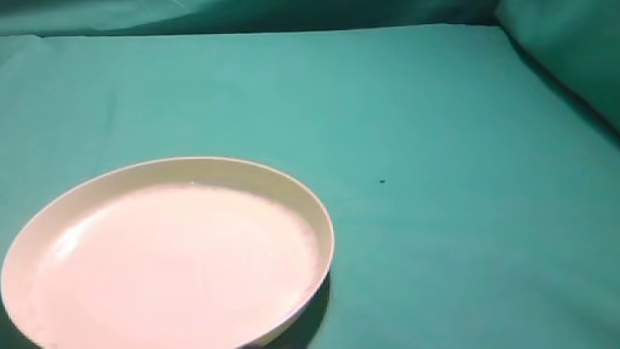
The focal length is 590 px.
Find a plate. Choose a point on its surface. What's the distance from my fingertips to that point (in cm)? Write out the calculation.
Where the fingertips would meet: at (268, 335), depth ≈ 12.1 cm
Plate: at (168, 262), depth ≈ 35.3 cm
Forward = object depth - fingertip depth = 35.3 - 12.1 = 23.2 cm
Right of the fingertips ≈ -6.1 cm
Down from the fingertips ≈ 0.5 cm
Distance = √(forward² + right² + down²) = √(23.2² + (-6.1)² + 0.5²) = 24.0 cm
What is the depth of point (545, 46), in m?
0.533
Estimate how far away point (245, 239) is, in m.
0.368
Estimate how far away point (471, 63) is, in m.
0.570
